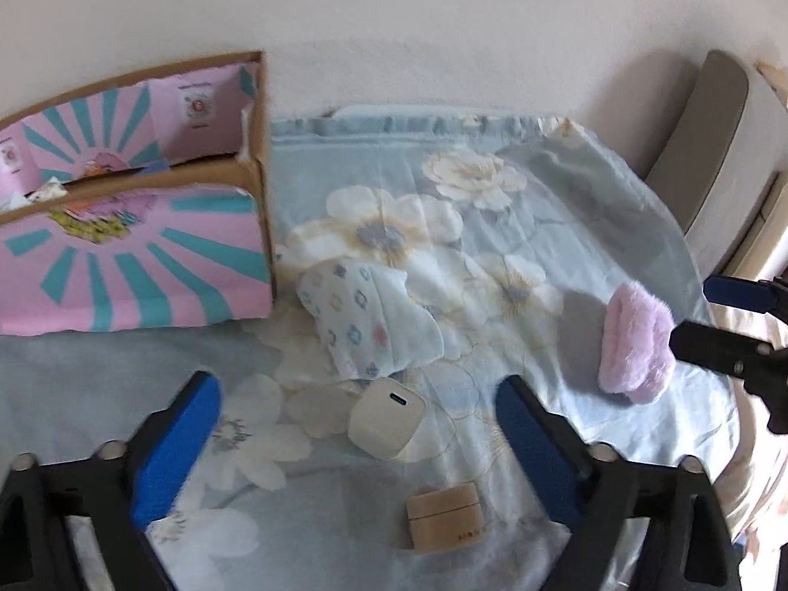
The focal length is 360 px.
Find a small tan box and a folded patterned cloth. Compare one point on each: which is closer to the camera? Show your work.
Small tan box: pixel (444, 515), depth ≈ 13.6 cm
Folded patterned cloth: pixel (371, 317), depth ≈ 18.5 cm
Depths: 13.6 < 18.5
Answer: small tan box
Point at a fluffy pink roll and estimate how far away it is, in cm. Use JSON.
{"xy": [635, 347], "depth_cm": 17.7}
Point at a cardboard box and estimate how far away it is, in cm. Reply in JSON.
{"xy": [95, 270], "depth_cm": 16.3}
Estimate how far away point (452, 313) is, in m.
0.228
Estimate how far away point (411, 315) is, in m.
0.190
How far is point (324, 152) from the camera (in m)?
0.319
